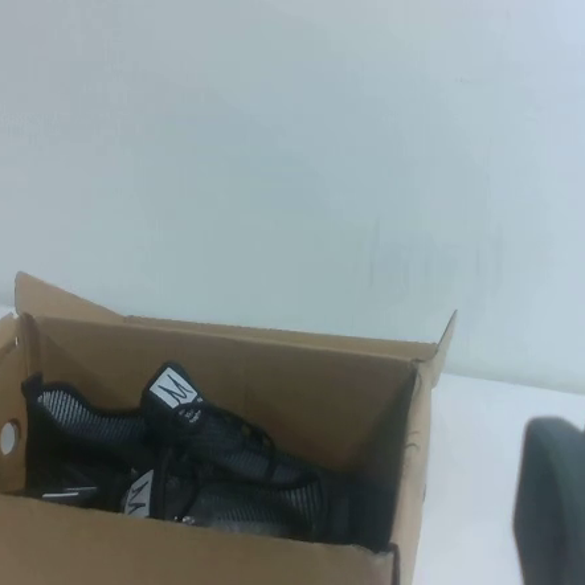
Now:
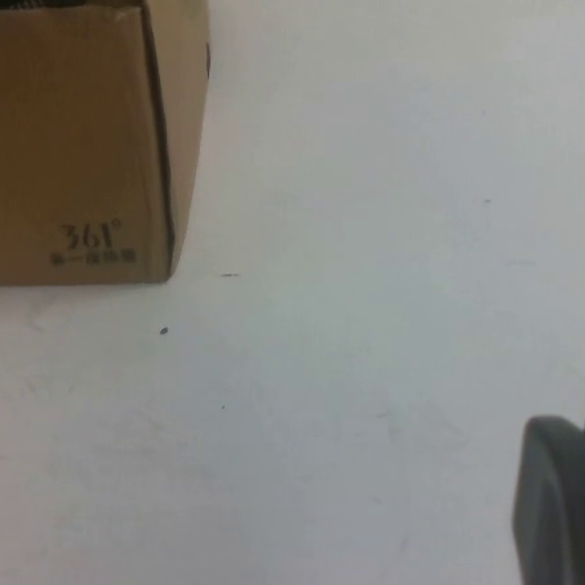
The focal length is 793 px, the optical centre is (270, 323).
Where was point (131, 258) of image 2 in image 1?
out of view
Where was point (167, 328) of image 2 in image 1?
out of view
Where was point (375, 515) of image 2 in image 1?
out of view
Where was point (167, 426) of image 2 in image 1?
out of view
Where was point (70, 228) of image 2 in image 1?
out of view
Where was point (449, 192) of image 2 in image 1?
out of view
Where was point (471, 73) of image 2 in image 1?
out of view
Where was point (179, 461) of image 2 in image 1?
out of view
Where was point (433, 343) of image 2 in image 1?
out of view
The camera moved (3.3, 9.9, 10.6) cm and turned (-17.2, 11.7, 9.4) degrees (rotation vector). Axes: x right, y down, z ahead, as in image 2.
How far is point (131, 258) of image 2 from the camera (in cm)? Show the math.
In image 1: out of view, so can't triangulate
Depth ≈ 35.3 cm
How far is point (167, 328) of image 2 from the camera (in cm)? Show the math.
In image 1: out of view, so can't triangulate
Depth ≈ 33.6 cm
